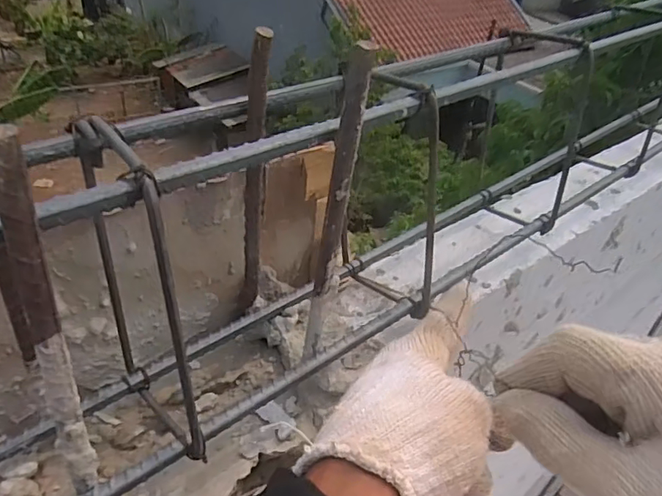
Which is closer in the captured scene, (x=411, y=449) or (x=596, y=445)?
(x=411, y=449)

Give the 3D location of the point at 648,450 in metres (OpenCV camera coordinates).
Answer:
(0.134, 0.085, 0.224)

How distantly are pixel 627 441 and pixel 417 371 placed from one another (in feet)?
0.309

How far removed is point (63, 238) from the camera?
25.2cm

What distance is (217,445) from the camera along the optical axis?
288mm

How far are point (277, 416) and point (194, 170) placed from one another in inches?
6.56

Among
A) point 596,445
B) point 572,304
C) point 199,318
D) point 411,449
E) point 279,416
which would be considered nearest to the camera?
point 411,449

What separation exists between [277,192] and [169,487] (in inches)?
6.83

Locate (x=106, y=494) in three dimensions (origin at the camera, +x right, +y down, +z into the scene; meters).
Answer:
(-0.093, 0.102, 0.221)

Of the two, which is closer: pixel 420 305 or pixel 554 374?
pixel 554 374

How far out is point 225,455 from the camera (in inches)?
11.23

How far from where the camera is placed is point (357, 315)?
357 mm

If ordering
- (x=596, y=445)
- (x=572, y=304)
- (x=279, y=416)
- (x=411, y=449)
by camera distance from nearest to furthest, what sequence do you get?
(x=411, y=449) < (x=596, y=445) < (x=279, y=416) < (x=572, y=304)

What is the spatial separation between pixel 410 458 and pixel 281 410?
0.366 ft

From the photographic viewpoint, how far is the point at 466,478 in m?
0.223

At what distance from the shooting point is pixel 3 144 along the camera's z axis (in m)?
0.131

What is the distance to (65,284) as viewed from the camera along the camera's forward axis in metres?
0.267

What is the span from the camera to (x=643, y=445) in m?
0.227

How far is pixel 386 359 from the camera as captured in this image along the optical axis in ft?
0.892

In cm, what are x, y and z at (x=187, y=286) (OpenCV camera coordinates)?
(-8.7, 2.3, 32.2)

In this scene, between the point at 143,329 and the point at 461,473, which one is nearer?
the point at 461,473

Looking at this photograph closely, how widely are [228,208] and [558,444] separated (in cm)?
20.9

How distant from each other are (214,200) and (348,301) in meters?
0.120
